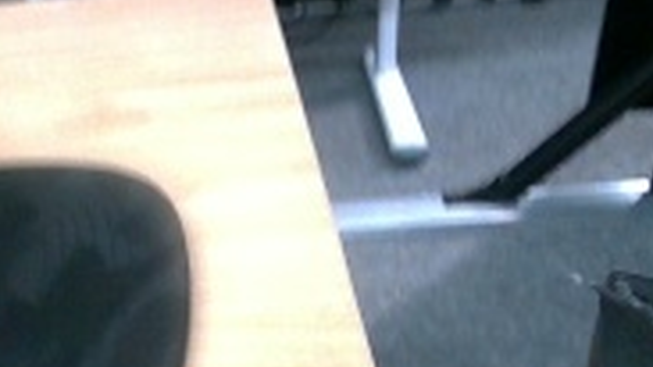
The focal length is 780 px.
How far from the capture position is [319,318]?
209 millimetres

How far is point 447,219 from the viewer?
4.356 feet

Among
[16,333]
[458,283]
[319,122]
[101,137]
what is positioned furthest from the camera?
[319,122]

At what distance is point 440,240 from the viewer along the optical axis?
1303 mm

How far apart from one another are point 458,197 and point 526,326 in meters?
0.30

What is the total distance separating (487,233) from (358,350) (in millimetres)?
1150

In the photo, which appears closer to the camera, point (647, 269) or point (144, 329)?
point (144, 329)

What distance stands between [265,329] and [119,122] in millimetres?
145

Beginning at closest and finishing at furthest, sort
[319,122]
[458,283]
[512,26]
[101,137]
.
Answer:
[101,137] → [458,283] → [319,122] → [512,26]

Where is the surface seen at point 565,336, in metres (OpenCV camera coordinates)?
(0.323, 0.214, 1.111)

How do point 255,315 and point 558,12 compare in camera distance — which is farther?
point 558,12

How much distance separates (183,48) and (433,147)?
1206 millimetres

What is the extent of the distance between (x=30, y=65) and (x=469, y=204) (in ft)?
3.46

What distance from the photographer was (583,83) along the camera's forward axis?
1797 mm

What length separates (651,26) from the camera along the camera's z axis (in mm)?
1277

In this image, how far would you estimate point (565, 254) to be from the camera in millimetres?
1269

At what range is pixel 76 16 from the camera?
43.8 centimetres

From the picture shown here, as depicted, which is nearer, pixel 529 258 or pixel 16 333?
pixel 16 333

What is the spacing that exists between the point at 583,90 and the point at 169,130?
1.59 meters

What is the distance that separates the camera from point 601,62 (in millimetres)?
1321

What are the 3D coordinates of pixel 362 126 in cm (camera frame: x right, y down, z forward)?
(6.6, -11.3, 165.1)

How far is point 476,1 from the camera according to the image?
2.27 m

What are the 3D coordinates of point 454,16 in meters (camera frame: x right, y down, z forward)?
(0.324, -0.433, 2.185)
